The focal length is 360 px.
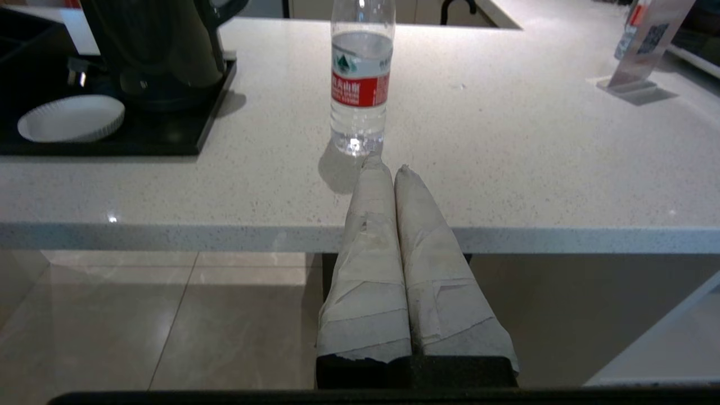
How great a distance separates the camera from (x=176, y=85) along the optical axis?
43.5 cm

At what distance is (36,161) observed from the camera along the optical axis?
37.2cm

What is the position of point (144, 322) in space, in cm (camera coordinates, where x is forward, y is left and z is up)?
(116.0, 69.9, -38.3)

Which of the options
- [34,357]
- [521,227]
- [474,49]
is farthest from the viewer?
[34,357]

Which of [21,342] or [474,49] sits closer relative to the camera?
[474,49]

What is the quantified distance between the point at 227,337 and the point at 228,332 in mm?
17

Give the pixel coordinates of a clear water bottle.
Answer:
[360,78]

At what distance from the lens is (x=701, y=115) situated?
1.593 ft

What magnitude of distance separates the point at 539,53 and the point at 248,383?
110.1 cm

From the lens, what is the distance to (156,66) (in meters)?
0.41

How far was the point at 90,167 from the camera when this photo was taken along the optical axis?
36.9cm

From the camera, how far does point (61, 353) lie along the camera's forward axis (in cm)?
107.7

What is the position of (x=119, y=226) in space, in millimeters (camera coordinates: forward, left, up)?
(312, 210, -20)

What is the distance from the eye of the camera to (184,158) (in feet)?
1.26

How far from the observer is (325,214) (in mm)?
328

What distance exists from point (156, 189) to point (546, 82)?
54.9 centimetres

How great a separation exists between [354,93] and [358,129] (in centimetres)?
4.0

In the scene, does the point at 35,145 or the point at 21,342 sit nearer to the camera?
the point at 35,145
